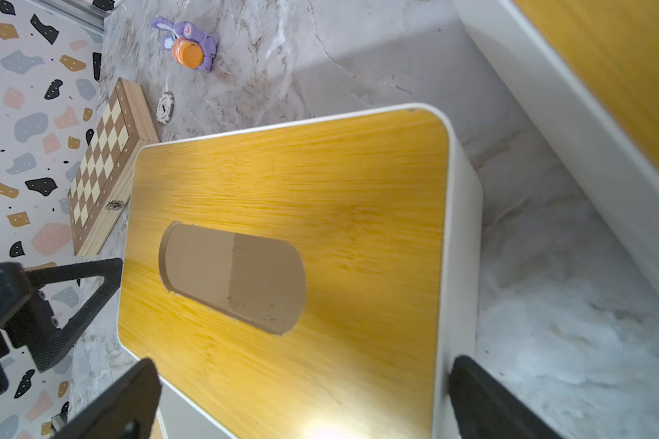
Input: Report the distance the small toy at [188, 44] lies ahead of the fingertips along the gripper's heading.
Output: around 27.8 centimeters
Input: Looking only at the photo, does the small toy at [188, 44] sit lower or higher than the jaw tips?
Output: higher
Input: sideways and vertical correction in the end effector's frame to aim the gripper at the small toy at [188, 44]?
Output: 12.3 centimeters to the left, then 8.8 centimeters up
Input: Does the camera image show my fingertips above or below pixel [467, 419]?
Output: above
